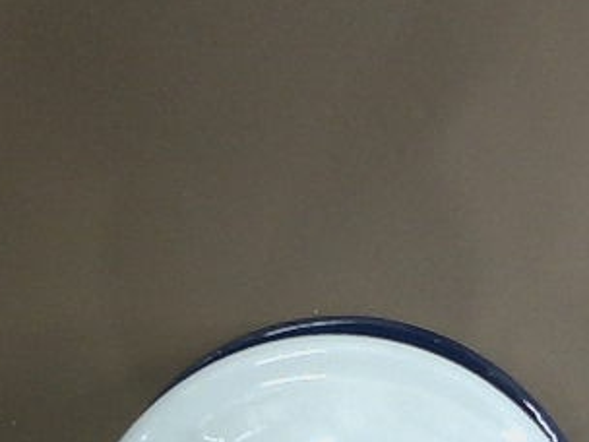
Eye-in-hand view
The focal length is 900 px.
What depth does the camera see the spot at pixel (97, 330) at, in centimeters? 29 cm
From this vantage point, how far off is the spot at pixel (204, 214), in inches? 11 in
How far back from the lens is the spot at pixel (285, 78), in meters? 0.29 m
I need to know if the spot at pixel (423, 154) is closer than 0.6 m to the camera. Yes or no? yes
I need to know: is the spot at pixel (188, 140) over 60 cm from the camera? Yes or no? no
